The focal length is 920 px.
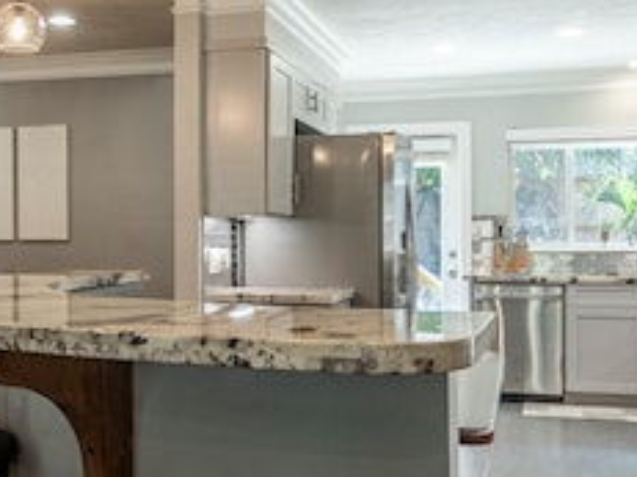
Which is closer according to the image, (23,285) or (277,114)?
(23,285)

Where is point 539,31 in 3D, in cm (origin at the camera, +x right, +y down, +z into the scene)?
(132, -127, 591)

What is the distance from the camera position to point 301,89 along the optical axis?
5.32 meters

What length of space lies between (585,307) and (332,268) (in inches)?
89.3

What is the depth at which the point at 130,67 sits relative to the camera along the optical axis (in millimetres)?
6428

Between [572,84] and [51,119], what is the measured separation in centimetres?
395

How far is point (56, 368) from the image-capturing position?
166cm

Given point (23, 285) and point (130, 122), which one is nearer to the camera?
point (23, 285)

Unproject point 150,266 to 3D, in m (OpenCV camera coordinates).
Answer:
(-1.21, 0.20, 6.46)

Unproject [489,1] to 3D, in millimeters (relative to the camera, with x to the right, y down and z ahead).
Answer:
(894, -1279, 5145)

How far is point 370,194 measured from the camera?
5.34 meters

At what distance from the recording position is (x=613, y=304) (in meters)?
6.76

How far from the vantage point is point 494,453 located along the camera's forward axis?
527 cm

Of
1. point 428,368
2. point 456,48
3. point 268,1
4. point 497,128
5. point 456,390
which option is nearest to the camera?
point 428,368

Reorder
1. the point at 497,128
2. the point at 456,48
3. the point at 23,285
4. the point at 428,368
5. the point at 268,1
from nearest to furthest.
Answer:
the point at 428,368 < the point at 23,285 < the point at 268,1 < the point at 456,48 < the point at 497,128

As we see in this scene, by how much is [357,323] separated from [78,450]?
71cm

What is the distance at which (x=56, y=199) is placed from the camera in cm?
656

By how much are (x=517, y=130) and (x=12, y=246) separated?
157 inches

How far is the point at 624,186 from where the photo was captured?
7.52 m

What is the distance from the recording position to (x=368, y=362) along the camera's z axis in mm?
1207

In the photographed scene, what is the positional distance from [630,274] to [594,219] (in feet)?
1.65

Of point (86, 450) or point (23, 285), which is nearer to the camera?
point (86, 450)

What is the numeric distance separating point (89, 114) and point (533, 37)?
10.0 feet
